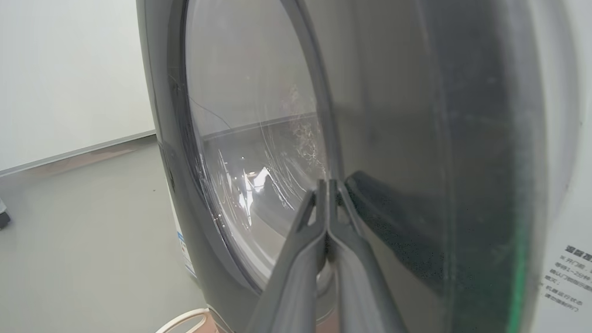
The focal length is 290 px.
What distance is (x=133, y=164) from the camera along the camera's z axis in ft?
3.67

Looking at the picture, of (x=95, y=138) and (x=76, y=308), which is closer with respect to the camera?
(x=76, y=308)

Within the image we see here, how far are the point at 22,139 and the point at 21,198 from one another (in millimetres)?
181

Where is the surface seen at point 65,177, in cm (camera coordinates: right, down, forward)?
(-79.4, 3.7, 101.8)

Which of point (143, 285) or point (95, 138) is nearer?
point (143, 285)

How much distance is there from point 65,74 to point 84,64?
0.06m

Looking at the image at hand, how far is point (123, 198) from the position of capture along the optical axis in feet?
3.03

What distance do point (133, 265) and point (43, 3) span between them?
74.4cm

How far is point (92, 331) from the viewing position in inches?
21.05

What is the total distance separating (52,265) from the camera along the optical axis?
0.68m

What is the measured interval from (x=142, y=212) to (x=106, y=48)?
1.667ft

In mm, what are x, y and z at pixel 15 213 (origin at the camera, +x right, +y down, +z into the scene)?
(-803, 136, 833)

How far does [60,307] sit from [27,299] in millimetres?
83

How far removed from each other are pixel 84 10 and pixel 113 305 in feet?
2.59

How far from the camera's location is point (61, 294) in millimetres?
606

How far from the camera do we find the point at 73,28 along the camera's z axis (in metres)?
0.85

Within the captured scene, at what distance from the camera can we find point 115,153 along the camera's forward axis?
1.15m

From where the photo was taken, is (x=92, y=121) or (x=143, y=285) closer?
(x=143, y=285)

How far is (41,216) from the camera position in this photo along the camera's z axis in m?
0.83

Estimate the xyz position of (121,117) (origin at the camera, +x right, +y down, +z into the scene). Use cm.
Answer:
(-60.2, -16.7, 103.4)

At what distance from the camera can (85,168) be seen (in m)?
1.07
